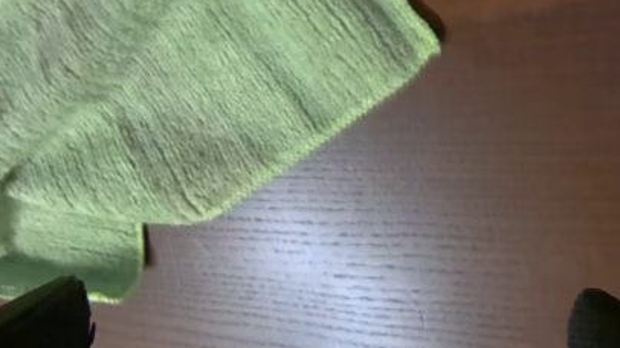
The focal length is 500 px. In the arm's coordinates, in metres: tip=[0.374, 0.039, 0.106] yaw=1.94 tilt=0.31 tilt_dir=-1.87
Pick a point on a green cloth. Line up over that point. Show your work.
Green cloth: at (125, 29)
Where the gripper would land: (395, 164)
Error right in the image ~ -0.120 m
Error up in the image ~ 0.053 m
Image right, in the arm's axes = (cos(yaw), sin(yaw)) = (cos(1.94), sin(1.94)) = (-0.361, 0.933)
Image up, in the arm's axes = (-sin(yaw), cos(yaw)) = (-0.933, -0.361)
Move = error right * image right + error up * image up = -0.120 * (-0.361, 0.933) + 0.053 * (-0.933, -0.361) = (-0.006, -0.131) m
Goal = tip + move = (0.374, 0.039) + (-0.006, -0.131) = (0.368, -0.092) m
Distance to move = sqrt((-0.006)**2 + (-0.131)**2) = 0.131 m
Lined up to begin with (within 0.02 m)? 0.131 >= 0.02, so no
